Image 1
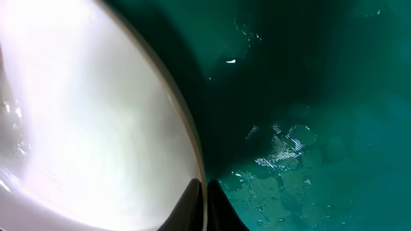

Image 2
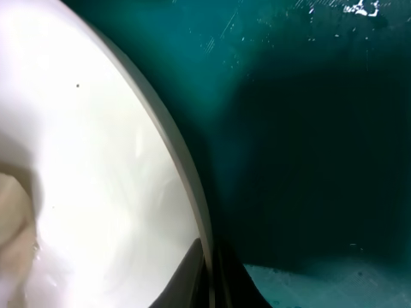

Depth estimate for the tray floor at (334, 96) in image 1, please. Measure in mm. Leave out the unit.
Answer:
71
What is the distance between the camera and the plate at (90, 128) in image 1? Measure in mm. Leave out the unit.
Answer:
108
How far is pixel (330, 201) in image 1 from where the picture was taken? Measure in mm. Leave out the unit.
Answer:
92
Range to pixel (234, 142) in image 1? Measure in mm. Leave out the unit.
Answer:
90
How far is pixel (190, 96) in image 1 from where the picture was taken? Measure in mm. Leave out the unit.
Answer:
86
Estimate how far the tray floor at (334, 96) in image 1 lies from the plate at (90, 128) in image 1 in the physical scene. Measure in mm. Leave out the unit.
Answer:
111
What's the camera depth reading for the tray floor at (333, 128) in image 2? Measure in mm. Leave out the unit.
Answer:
74
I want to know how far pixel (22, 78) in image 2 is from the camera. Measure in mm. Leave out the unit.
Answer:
107
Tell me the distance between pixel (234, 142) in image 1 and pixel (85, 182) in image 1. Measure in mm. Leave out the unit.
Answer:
100
